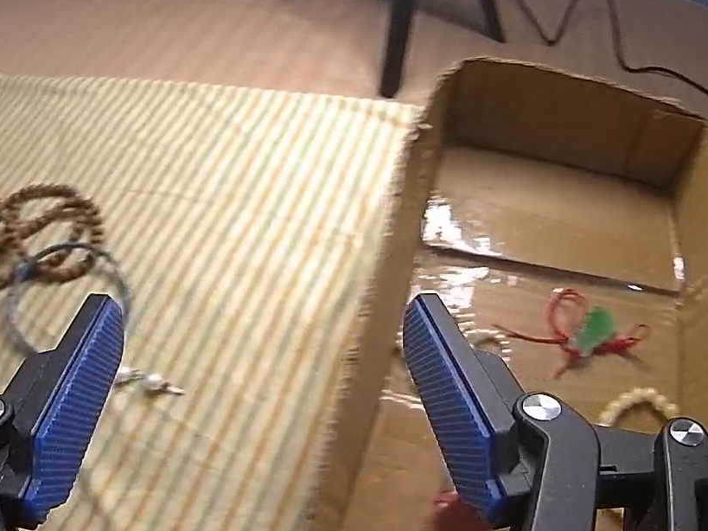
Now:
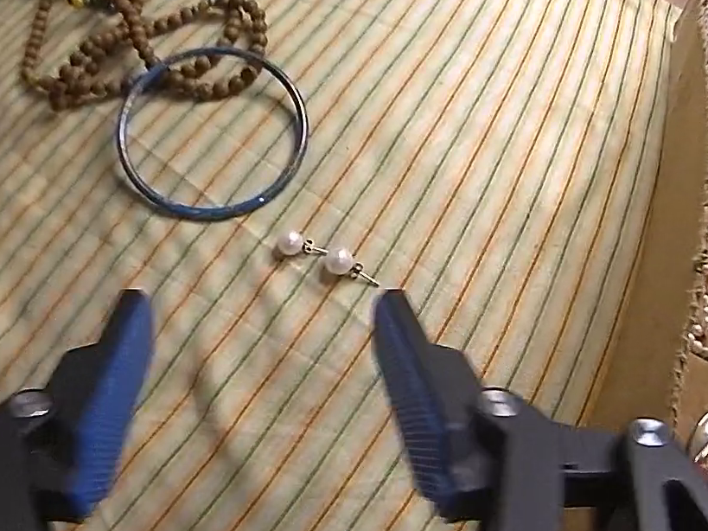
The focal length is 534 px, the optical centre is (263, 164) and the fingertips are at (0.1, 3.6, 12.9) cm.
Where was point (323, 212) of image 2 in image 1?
[144, 350]
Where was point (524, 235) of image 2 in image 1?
[288, 343]
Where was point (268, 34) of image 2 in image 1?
[103, 224]
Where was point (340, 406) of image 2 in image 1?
[168, 474]
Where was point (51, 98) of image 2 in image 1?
out of view
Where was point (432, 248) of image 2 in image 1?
[219, 362]
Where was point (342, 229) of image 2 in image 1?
[157, 359]
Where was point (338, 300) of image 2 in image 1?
[158, 407]
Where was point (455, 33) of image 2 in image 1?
[240, 195]
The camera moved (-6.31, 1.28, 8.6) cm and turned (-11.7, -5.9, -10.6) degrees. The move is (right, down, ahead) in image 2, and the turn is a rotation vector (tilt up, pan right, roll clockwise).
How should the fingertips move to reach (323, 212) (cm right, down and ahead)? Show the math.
Match in image 1: (144, 350)
Lens distortion: too large to triangulate
Estimated depth ≈ 17.7 cm
Right of the camera = (x - centre x) × depth / focal length = (323 - 263) × 17.7 / 534 = 2.0 cm
Down from the camera = (y - centre y) × depth / focal length = (212 - 164) × 17.7 / 534 = 1.6 cm
Offset = (right, down, depth) - fingertips = (2.0, 1.6, 17.7) - (0.1, 3.6, 12.9) = (1.9, -2.0, 4.8) cm
Between the fingers? no
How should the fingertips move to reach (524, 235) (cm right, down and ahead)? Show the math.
Match in image 1: (288, 343)
Lens distortion: too large to triangulate
Estimated depth ≈ 16.5 cm
Right of the camera ≈ 8.9 cm
Down from the camera ≈ 2.4 cm
Offset = (right, down, depth) - fingertips = (8.9, 2.4, 16.5) - (0.1, 3.6, 12.9) = (8.8, -1.2, 3.6) cm
Between the fingers? no
